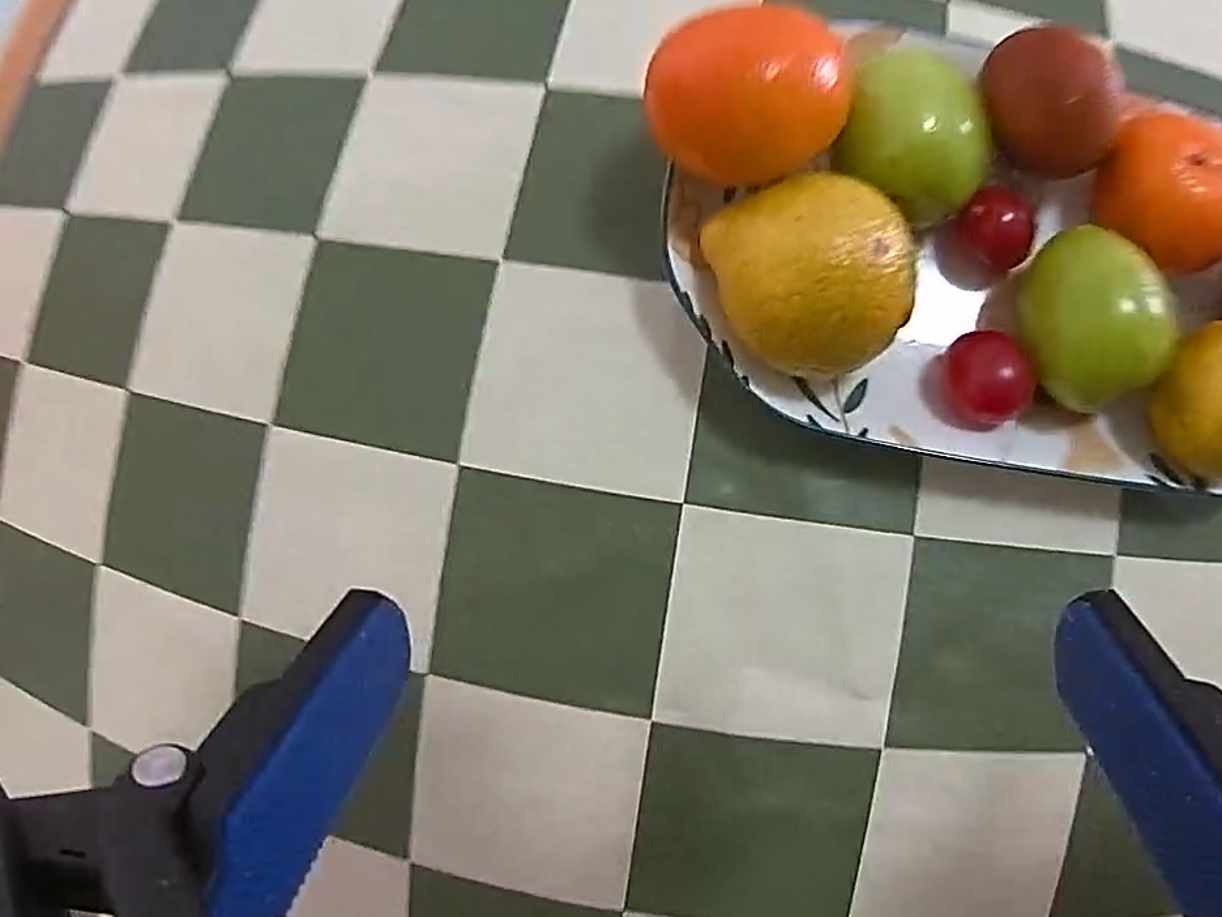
Jaw opening for the yellow fruit @ x=812, y=263?
Options: 2.3 inches | 1.5 inches
2.3 inches
For this image, determine the depth of the small red tomato @ x=986, y=375.
Options: 19.7 inches | 39.4 inches | 9.8 inches
9.8 inches
How far into the scene is the orange @ x=747, y=92, counting from the camera?
Options: 8.7 inches | 4.2 inches | 18.1 inches
8.7 inches
What is the distance between the camera and the yellow fruit @ x=812, y=263?
Options: 4.9 inches | 8.6 inches | 2.8 inches | 15.0 inches
8.6 inches
